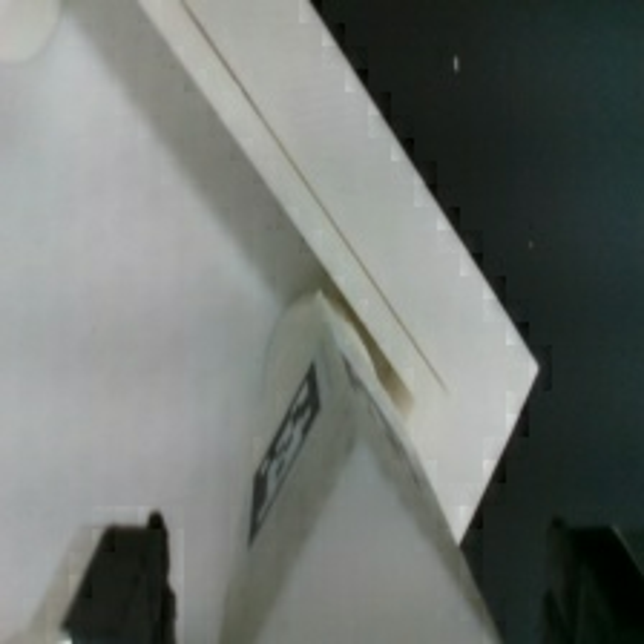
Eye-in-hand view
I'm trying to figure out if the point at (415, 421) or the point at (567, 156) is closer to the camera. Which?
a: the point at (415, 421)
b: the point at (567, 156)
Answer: a
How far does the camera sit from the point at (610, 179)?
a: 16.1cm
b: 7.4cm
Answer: a
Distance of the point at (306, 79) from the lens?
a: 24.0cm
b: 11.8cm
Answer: b
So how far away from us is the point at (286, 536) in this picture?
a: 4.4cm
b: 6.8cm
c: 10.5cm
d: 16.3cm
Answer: b
